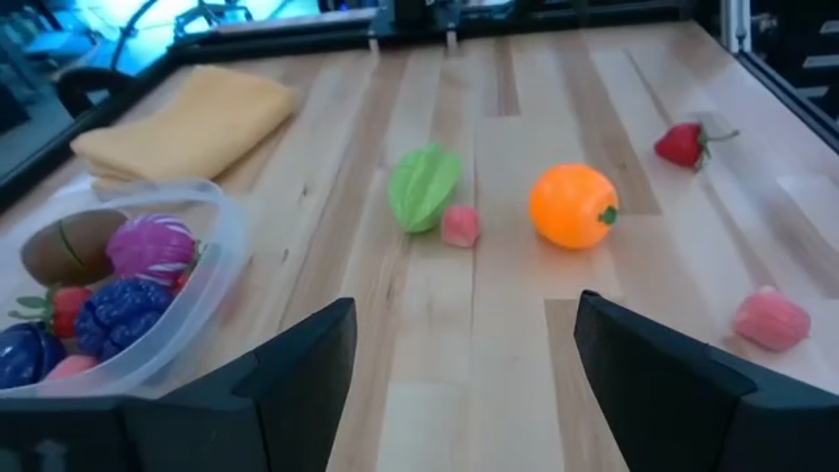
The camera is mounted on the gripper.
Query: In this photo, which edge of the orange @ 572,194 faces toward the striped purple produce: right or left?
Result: Left
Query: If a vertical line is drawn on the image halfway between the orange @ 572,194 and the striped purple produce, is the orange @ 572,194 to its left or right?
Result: Right
